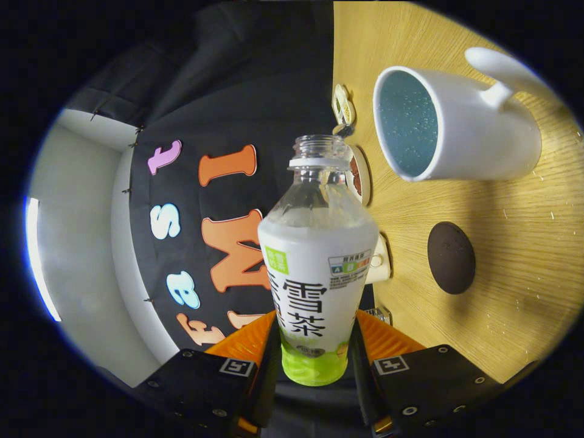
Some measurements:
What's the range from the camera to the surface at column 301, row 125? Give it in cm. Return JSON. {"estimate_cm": 74.2}
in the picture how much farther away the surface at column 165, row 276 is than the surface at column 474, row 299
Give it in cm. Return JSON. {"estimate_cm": 75.9}
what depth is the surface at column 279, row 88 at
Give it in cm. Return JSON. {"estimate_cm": 77.7}
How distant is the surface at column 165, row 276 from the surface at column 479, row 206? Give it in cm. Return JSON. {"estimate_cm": 120.4}
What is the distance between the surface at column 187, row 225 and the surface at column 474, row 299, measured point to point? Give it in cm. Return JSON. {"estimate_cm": 97.5}
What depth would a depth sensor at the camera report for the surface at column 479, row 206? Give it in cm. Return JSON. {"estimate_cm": 11.9}
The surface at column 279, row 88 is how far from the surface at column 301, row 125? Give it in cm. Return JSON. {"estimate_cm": 31.5}
